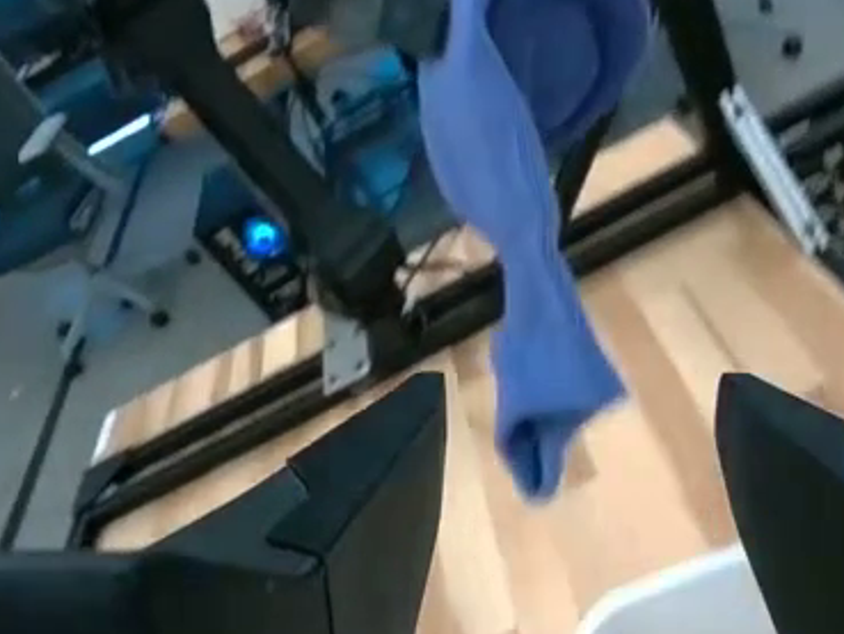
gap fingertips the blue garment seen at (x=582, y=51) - 11 cm.
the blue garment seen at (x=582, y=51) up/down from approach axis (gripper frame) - 5 cm up.
